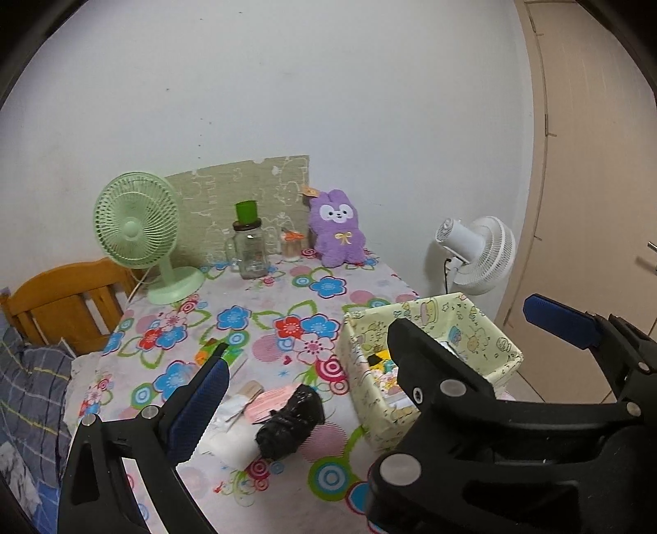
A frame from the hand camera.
Input: What is the depth value of pixel 284,455? Round it.
Output: That's 23 centimeters.
Input: Which one is closer to the lens, pixel 316,189 or pixel 240,385, in this image?
Output: Pixel 240,385 is the nearer one.
Input: Checking: how far is pixel 507,218 from my camera right now? Round it.
Output: 96 centimeters.
Input: I'd like the distance from the camera to pixel 540,325. Round it.
Output: The camera is 11 centimeters from pixel 540,325.
Input: Any idea how far pixel 284,455 is from pixel 240,385? Round it.
Output: It's about 14 centimeters.
Input: Of pixel 143,233 and pixel 344,274, which has the smaller depth?
Output: Pixel 143,233 is the nearer one.
